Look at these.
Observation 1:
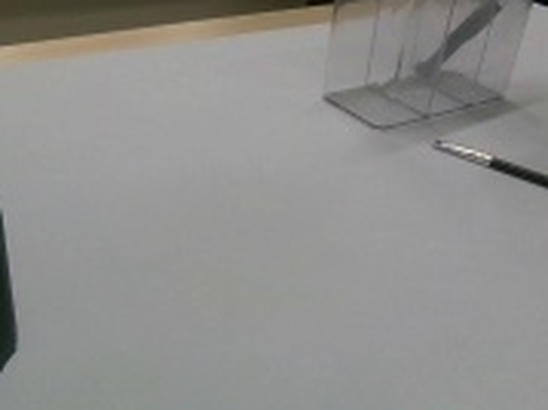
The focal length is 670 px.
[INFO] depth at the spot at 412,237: 0.307 m
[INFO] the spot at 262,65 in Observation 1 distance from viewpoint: 0.473 m
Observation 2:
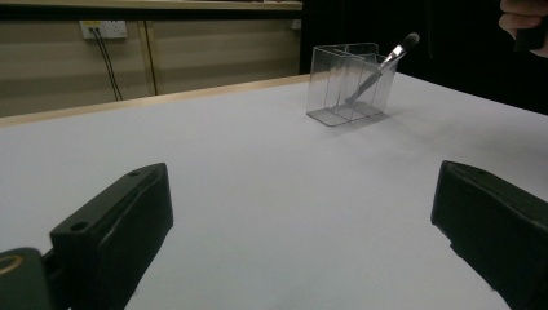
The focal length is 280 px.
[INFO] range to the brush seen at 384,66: 0.395 m
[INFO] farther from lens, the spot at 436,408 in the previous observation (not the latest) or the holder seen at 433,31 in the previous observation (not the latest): the holder seen at 433,31 in the previous observation (not the latest)
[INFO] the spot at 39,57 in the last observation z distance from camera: 1.134 m
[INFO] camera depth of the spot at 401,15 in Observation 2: 0.979 m
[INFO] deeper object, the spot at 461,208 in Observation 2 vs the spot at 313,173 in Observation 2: the spot at 313,173 in Observation 2
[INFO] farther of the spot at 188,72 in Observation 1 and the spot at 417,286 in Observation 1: the spot at 188,72 in Observation 1
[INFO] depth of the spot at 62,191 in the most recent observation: 0.246 m
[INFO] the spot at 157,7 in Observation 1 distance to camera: 1.711 m
